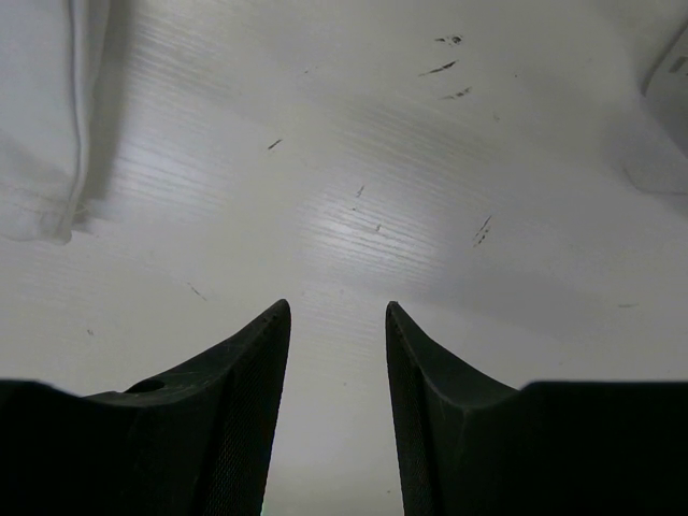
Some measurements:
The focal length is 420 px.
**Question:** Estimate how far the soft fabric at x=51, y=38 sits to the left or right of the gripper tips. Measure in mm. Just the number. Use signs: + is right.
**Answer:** -111

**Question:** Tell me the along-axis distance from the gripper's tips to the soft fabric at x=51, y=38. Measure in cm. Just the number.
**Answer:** 8.5

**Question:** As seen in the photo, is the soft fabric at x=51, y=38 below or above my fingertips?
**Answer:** above

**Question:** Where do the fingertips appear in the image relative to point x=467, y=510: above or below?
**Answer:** above

